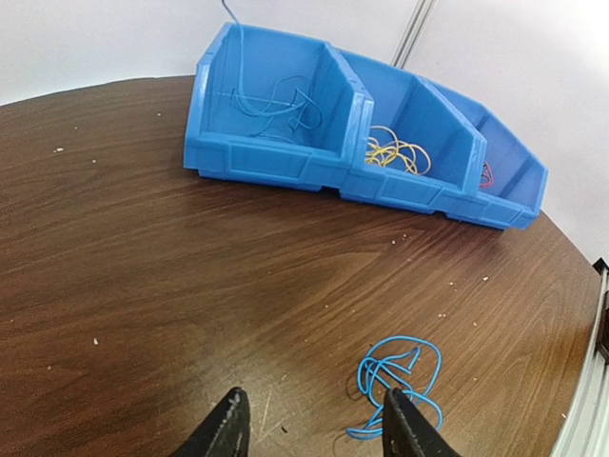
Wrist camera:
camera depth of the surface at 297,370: 8.1 inches
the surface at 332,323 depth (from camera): 9.4 inches
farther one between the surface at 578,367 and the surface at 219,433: the surface at 578,367
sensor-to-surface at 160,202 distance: 10.6 inches
